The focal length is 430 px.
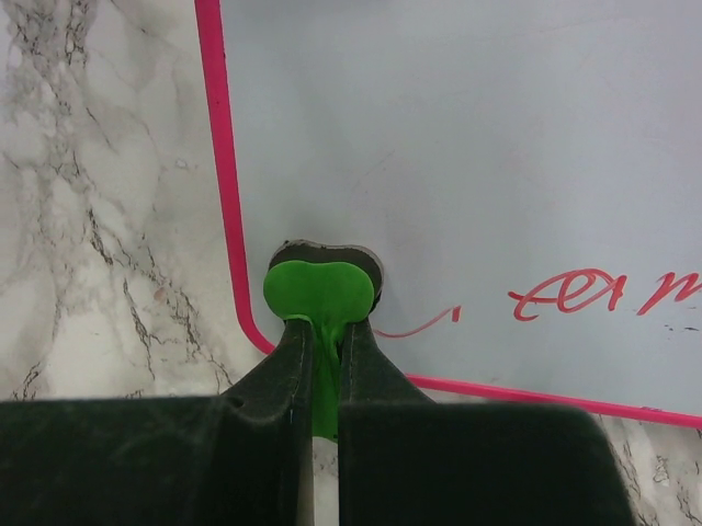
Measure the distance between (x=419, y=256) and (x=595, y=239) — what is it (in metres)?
0.059

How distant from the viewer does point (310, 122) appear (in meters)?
0.126

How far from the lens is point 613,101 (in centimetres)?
12.3

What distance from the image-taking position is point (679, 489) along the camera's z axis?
0.582ft

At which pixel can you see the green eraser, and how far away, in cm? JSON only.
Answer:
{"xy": [320, 289], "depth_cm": 12.7}

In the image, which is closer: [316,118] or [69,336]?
[316,118]

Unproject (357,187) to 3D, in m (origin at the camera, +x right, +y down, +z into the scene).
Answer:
(0.001, -0.024, 0.135)

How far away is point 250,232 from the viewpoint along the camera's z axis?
5.61 inches

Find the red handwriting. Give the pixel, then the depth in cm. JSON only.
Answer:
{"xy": [570, 289], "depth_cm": 15.2}

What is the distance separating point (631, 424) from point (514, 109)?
0.482ft

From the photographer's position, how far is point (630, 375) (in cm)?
16.6

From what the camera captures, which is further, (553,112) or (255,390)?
(553,112)

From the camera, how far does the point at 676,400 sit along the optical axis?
170 millimetres

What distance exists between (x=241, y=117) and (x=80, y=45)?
0.544ft

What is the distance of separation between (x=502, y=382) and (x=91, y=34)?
0.266 metres

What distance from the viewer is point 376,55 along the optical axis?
0.116 m

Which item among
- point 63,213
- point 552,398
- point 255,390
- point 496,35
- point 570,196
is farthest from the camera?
point 63,213

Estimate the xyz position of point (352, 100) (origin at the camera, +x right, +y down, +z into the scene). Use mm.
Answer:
(0, -47, 122)

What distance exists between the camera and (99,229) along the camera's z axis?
0.202 meters
